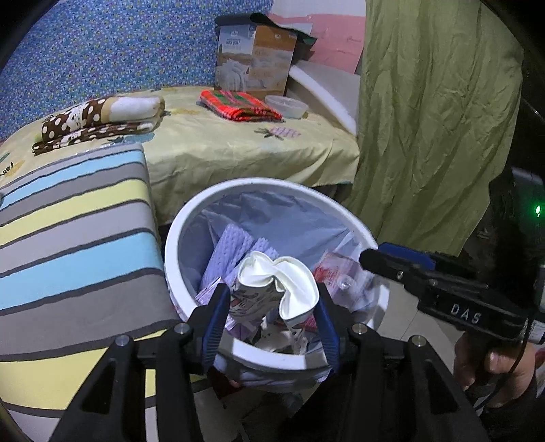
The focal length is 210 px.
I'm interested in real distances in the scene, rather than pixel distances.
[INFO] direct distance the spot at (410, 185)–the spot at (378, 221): 9.2 in
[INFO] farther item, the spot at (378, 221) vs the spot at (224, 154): the spot at (378, 221)
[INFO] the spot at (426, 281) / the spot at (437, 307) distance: 0.8 in
